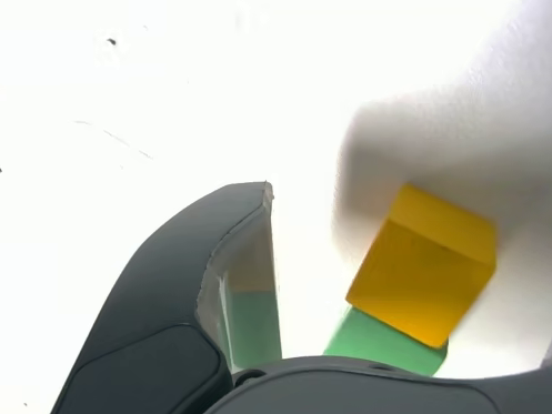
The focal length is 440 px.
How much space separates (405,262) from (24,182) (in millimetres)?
257

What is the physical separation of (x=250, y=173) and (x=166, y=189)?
0.06 meters

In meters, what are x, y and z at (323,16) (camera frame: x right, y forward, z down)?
(0.019, 0.174, -0.075)

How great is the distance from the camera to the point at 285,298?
234 mm

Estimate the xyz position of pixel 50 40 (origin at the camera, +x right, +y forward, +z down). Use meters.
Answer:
(-0.122, 0.234, -0.090)

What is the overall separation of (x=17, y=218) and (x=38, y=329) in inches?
4.20

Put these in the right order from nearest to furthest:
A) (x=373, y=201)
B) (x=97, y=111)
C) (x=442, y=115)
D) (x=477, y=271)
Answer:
(x=477, y=271) < (x=442, y=115) < (x=373, y=201) < (x=97, y=111)

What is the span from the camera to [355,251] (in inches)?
8.13

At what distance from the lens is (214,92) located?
0.21 metres

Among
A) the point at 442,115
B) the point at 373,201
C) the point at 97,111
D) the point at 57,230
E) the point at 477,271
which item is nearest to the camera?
the point at 477,271

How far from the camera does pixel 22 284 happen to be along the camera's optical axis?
1.112 ft

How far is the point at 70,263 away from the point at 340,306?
0.20m

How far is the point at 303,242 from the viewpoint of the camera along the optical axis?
0.711 feet

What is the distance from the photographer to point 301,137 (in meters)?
0.20

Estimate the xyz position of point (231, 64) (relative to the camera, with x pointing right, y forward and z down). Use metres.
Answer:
(-0.020, 0.197, -0.064)

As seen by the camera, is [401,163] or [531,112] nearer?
[531,112]

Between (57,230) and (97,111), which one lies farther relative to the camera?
(57,230)

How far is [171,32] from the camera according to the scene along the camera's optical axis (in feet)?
0.67

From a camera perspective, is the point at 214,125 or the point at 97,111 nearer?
the point at 214,125

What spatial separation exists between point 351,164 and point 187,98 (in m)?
0.09

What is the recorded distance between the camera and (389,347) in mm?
175

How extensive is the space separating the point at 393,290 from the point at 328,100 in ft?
0.27

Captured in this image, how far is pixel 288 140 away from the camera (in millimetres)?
200
